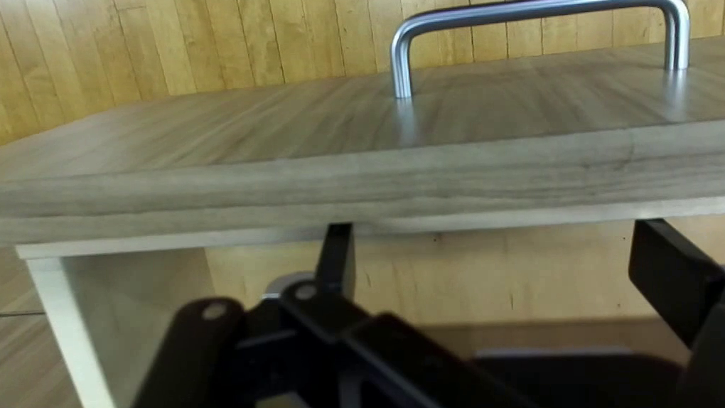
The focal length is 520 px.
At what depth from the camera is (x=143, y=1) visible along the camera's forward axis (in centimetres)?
92.7

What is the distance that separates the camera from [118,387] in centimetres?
21.8

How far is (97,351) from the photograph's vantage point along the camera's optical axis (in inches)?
8.20

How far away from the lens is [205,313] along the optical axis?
0.109 meters

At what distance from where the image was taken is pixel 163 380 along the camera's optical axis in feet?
0.305

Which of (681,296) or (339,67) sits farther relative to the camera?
(339,67)

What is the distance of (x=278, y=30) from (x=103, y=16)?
32.5 cm

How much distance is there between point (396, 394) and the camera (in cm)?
8.4

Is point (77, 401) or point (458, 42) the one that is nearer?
point (77, 401)

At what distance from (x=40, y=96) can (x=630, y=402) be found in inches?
46.15

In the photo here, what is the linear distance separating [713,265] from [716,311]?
33 mm

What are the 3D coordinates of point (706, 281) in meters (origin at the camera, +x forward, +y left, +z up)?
(0.120, -0.082, -0.018)

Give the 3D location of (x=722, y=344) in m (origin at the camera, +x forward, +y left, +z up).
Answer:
(0.087, -0.062, -0.024)

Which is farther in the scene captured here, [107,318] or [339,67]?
[339,67]

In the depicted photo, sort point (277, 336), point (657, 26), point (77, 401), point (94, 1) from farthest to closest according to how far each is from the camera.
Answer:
point (94, 1)
point (657, 26)
point (77, 401)
point (277, 336)

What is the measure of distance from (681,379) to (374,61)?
853 millimetres

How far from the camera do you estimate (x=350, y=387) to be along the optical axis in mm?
98

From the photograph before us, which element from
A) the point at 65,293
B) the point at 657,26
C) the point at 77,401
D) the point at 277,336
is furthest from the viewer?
the point at 657,26

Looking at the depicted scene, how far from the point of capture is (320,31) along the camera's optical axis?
0.883 meters

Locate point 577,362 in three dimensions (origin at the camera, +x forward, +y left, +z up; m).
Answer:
(0.095, -0.040, -0.029)

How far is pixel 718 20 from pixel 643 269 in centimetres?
84.4

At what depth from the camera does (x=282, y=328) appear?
0.115m

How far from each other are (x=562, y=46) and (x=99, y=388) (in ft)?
2.678
